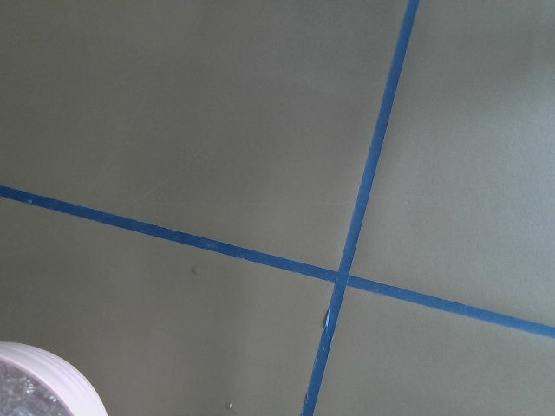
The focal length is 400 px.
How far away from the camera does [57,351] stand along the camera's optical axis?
1.173ft

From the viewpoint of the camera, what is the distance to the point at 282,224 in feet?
1.192

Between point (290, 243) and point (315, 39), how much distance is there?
0.188 meters

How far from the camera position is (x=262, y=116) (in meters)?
0.366

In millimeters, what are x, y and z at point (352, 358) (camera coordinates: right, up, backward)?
(66, -137, -361)

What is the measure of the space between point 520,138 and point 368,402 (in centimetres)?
27.9

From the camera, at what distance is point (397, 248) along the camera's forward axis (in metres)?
0.364

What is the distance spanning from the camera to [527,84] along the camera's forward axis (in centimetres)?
37.0

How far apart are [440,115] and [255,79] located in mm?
173

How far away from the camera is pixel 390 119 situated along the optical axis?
367mm

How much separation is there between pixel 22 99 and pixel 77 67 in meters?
0.058

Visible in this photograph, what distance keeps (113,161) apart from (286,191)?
0.159 meters

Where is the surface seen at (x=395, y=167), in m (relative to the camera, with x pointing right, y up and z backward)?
(0.107, 0.036, -0.366)

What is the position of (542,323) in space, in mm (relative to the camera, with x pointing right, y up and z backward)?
(241, -107, -364)

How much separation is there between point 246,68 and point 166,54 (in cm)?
7.5

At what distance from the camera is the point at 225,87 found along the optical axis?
36.6 centimetres

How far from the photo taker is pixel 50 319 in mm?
358

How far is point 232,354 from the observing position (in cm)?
35.9
